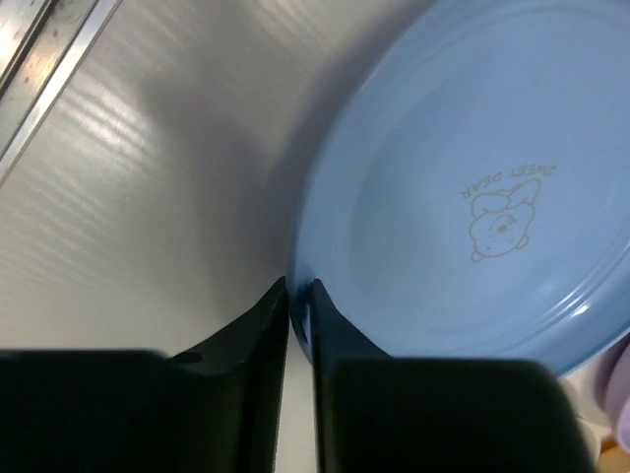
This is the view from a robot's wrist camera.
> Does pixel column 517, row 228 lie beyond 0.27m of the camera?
no
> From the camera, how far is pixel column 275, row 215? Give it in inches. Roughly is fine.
6in
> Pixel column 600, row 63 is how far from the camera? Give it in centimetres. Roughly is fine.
13cm
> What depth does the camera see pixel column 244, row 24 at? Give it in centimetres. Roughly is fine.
11cm
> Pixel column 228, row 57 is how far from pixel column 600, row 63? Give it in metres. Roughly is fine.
0.12m
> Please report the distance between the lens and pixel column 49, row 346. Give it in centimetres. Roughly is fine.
15cm
